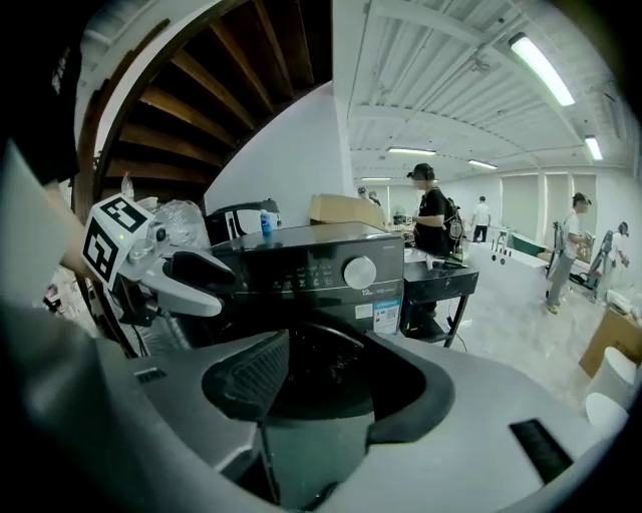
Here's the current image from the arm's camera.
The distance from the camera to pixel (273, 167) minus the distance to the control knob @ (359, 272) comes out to 118cm.
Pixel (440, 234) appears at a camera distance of 113cm.
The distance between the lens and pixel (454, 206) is 114cm.
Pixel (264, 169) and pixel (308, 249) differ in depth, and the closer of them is pixel (308, 249).
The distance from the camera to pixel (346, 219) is 104cm.
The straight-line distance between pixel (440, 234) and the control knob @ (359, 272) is 130cm.
